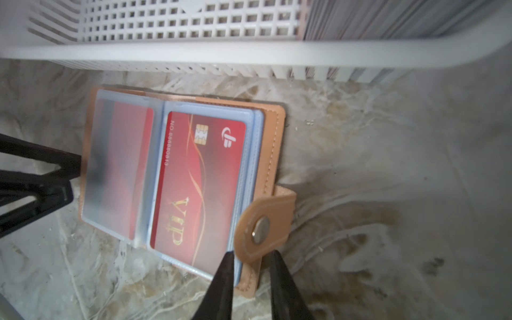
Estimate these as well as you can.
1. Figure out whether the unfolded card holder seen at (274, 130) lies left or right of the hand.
Right.
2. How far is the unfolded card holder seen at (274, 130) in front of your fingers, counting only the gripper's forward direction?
About 3.1 cm.
